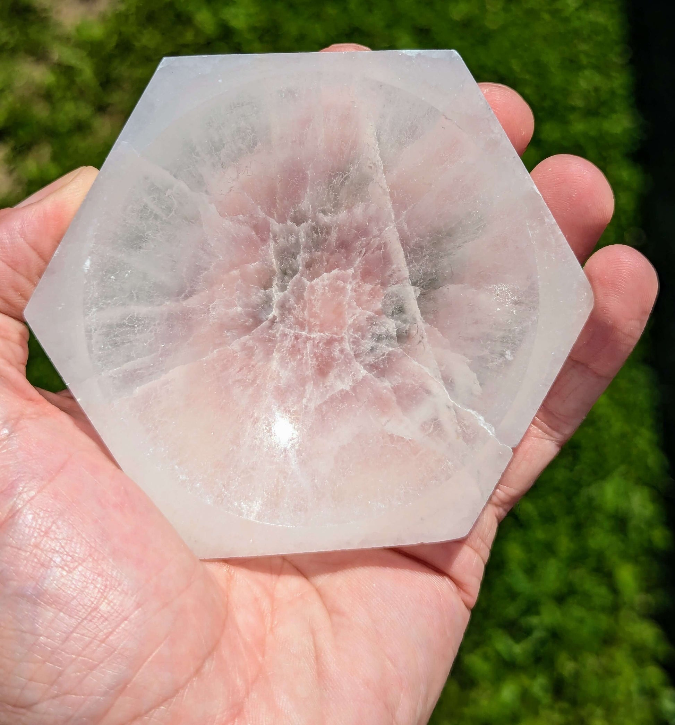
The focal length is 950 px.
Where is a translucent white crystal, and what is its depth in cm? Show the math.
Position in the image: (313, 298)
Endpoints: (69, 385), (553, 220)
Size in pixels = √((553 - 69)² + (385 - 220)²) = 511 px
True size ≈ 9.4 cm
Depth = focal length × true size / size in pixels = 950 × 9.4 / 511 = 17.5 cm
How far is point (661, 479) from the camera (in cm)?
23.0
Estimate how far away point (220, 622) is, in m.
0.165
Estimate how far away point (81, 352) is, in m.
0.169
